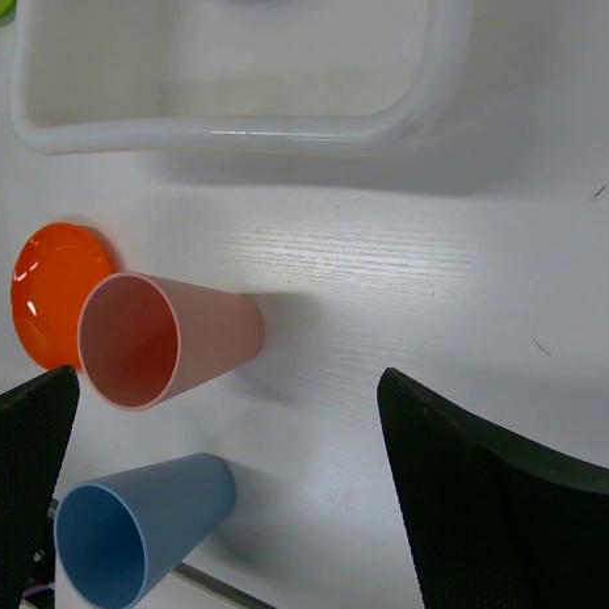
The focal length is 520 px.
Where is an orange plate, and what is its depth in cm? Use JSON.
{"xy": [61, 263], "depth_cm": 52.4}
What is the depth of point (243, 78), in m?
0.415
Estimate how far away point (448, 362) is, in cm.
34.4
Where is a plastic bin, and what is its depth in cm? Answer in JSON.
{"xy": [349, 78], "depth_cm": 37.0}
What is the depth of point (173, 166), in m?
0.455
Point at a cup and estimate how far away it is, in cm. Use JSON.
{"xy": [122, 528], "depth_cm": 39.8}
